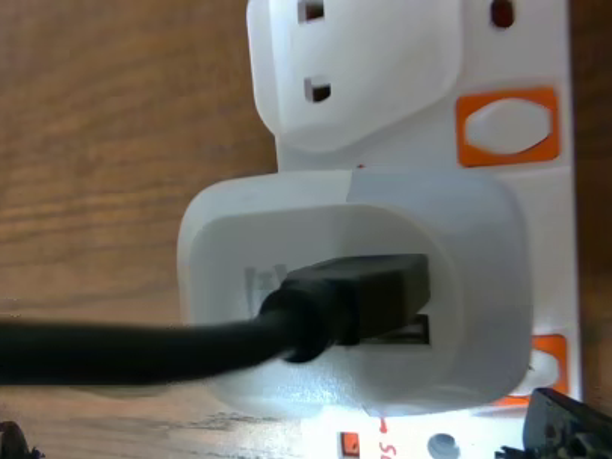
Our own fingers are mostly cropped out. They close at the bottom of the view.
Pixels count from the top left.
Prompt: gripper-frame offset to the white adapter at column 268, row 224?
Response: 0.2 centimetres right, 4.1 centimetres up, 1.3 centimetres forward.

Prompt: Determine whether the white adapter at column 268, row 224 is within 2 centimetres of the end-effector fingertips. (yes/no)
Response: No.

